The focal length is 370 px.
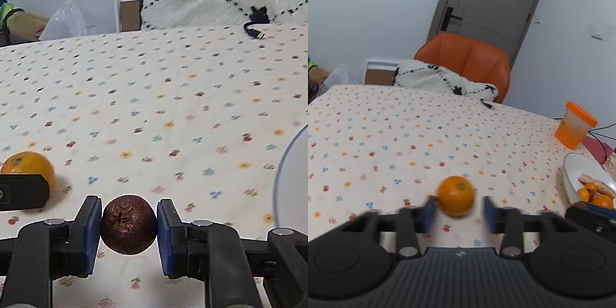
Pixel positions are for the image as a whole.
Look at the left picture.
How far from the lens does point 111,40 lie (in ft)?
1.593

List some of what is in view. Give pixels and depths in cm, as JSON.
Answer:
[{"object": "dark brown round fruit", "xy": [127, 225], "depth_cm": 12.6}, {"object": "tablecloth", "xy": [121, 96], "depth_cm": 35.7}]

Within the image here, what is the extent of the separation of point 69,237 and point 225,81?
0.921ft

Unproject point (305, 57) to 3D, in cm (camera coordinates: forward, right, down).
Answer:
(37.0, 16.3, -9.9)

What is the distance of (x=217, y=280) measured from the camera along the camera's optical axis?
0.240 ft

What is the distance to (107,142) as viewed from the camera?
30.2cm

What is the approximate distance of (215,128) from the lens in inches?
11.54

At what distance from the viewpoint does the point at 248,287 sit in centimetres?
7.0

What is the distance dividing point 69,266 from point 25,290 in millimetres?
31

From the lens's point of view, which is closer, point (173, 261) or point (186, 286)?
point (173, 261)

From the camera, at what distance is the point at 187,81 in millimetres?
363

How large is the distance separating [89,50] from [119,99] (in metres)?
0.147

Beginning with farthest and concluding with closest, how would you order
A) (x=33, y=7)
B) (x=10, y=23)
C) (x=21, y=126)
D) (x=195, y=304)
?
1. (x=33, y=7)
2. (x=10, y=23)
3. (x=21, y=126)
4. (x=195, y=304)

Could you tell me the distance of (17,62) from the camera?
47.8 cm

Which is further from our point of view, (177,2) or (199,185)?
(177,2)

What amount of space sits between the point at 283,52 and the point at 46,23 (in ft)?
4.949

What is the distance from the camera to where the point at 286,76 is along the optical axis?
0.345 metres

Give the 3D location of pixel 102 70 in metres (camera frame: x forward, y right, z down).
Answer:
(0.413, -0.057, -0.094)
